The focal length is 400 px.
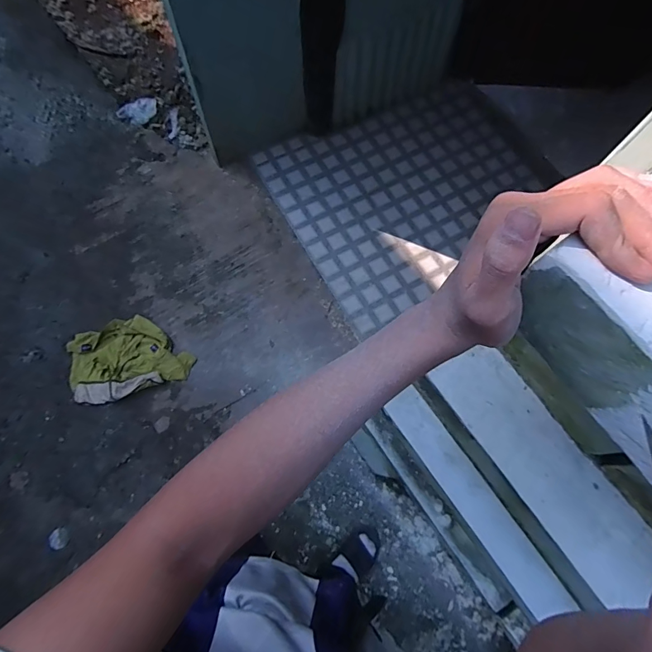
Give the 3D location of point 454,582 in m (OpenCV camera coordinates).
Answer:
(0.425, 0.848, 1.306)

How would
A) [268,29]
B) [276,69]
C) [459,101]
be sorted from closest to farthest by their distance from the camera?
1. [268,29]
2. [276,69]
3. [459,101]

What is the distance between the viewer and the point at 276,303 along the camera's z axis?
169.9cm

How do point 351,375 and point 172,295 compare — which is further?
point 172,295

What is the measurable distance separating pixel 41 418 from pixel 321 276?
4.002 ft

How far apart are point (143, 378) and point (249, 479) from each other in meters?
1.420

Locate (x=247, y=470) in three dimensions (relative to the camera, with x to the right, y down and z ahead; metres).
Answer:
(-0.053, 0.097, 0.266)

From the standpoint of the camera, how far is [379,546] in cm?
134.3

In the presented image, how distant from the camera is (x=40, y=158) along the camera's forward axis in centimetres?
190.7

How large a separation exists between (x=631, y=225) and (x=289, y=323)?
1.519 meters

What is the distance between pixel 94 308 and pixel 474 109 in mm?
2048

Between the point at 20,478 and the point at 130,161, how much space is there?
1.447m

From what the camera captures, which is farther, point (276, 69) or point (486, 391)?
point (276, 69)

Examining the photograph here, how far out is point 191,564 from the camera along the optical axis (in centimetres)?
26.7

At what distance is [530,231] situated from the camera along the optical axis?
17.8 centimetres

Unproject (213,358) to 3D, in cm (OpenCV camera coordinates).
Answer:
(-45.4, 13.2, 159.6)

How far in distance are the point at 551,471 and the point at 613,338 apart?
0.964ft

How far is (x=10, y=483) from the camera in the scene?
134.9cm

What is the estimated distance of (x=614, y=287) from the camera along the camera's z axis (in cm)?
19.6

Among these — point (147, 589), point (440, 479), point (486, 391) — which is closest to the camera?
point (147, 589)

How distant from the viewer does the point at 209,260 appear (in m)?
1.754

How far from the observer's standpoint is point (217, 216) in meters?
1.825

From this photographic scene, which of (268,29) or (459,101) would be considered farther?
(459,101)
